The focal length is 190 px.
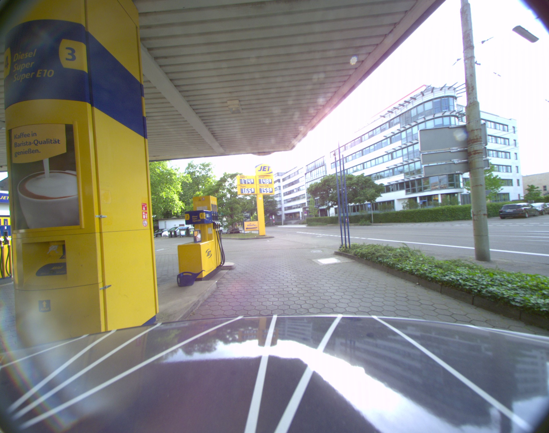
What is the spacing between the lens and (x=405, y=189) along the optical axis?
116 feet

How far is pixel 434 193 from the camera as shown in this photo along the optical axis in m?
31.4

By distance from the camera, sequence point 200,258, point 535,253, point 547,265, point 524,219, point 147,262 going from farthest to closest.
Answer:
1. point 524,219
2. point 535,253
3. point 547,265
4. point 200,258
5. point 147,262

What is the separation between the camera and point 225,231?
30.4 m

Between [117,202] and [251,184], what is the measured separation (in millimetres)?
18694

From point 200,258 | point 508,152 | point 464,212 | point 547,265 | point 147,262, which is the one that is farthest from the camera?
point 508,152

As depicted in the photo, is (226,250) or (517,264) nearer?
(517,264)

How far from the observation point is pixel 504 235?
11610 mm

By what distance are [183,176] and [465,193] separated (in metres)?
55.6

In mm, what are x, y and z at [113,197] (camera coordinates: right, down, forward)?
(-1863, -240, 2221)

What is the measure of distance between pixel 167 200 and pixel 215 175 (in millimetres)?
28063

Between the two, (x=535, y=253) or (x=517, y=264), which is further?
(x=535, y=253)

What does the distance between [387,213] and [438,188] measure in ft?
32.0

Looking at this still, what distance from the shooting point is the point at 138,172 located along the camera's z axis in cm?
264

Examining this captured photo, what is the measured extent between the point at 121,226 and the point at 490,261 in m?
10.6

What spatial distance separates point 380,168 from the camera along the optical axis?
131 feet

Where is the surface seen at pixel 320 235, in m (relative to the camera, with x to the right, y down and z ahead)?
(4.62, 1.76, 19.74)

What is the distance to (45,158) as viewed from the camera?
1.77m

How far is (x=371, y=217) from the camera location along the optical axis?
33111 millimetres

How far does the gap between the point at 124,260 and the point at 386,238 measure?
15.6 m

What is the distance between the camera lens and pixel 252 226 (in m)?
23.5

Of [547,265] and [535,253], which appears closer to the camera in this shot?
[547,265]

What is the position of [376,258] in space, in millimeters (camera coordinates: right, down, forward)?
(3126, 1221, 5985)
